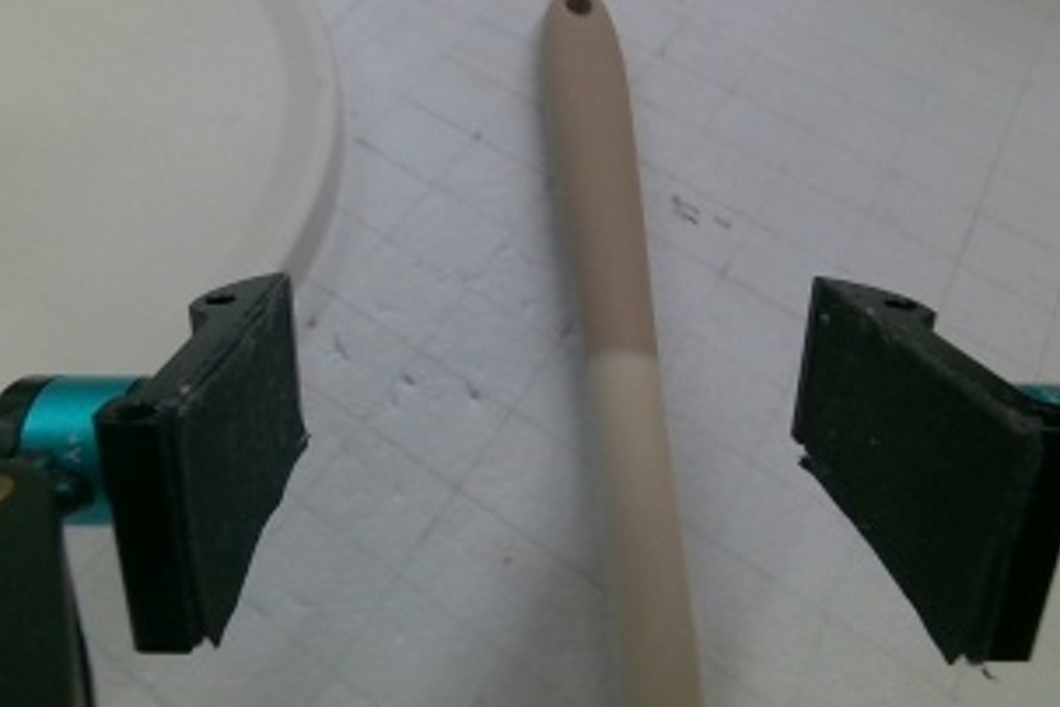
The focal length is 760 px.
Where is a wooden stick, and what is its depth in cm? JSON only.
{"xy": [585, 92], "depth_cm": 19.5}
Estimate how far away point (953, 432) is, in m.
0.074
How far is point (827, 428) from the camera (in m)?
0.096
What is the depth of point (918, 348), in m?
0.081
